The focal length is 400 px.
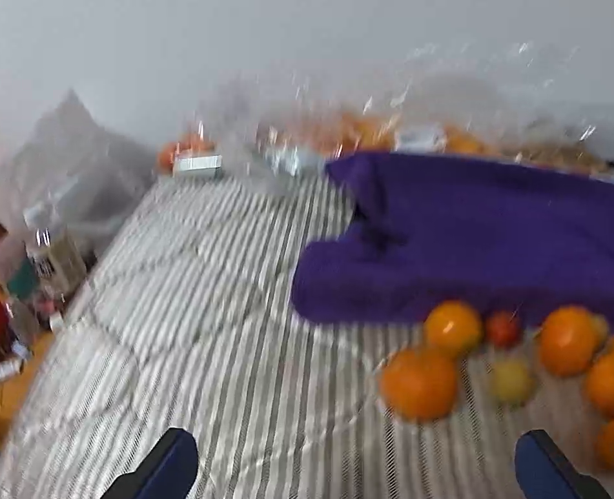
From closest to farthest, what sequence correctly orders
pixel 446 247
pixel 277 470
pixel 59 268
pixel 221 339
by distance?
pixel 277 470, pixel 221 339, pixel 446 247, pixel 59 268

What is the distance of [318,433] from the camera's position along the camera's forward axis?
19.0 centimetres

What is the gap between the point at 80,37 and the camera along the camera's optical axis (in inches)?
19.35

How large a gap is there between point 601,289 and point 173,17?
23.44 inches

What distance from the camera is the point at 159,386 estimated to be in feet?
0.735

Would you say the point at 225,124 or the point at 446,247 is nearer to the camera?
the point at 446,247

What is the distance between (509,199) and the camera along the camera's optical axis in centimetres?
36.9

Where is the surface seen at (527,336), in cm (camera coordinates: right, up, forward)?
(14.6, -5.4, 23.1)

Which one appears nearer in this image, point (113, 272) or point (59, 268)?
point (113, 272)

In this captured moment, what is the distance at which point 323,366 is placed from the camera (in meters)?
0.228

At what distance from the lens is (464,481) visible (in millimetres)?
157

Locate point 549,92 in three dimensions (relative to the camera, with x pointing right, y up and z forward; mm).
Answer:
(299, 219, 415)

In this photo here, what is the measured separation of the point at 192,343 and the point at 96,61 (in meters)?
0.524

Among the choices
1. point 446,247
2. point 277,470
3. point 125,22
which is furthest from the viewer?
point 125,22

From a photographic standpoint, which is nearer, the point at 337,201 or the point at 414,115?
the point at 337,201

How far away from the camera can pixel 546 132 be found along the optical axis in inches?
16.60

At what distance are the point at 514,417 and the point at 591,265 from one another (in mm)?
183

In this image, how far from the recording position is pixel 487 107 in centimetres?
44.2

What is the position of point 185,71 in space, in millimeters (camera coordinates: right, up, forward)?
(-182, 267, 526)

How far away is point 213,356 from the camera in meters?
0.241

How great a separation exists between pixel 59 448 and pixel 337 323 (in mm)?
201

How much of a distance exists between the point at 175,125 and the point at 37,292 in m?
0.367

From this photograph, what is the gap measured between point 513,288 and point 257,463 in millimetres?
181
